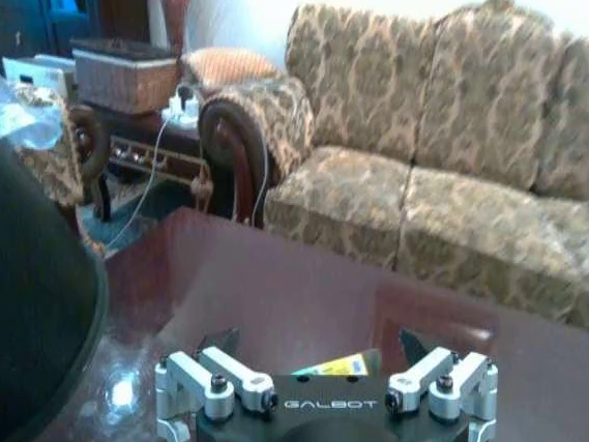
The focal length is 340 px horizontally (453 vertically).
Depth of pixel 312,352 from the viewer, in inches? 24 in.
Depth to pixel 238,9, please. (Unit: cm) 213 cm.
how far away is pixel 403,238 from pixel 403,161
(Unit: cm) 59 cm.
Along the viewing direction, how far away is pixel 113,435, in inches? 18 in.
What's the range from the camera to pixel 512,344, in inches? 26 in.
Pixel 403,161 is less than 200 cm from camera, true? Yes.
